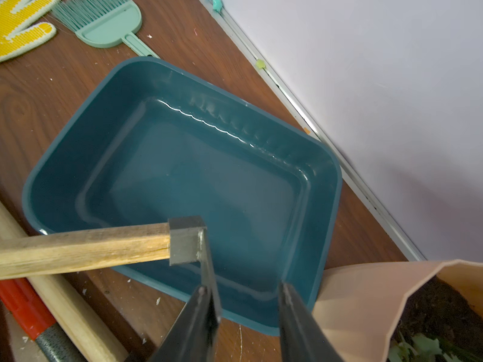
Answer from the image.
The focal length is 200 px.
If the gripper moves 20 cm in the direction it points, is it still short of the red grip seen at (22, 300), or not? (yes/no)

No.

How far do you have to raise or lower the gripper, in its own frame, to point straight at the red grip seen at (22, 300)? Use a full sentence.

The end-effector-frame vertical offset from the gripper line to the red grip seen at (22, 300) comes out to 13.1 cm down.

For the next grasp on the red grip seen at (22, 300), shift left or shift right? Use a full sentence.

Aligning the TCP with the red grip seen at (22, 300) requires a shift to the left.

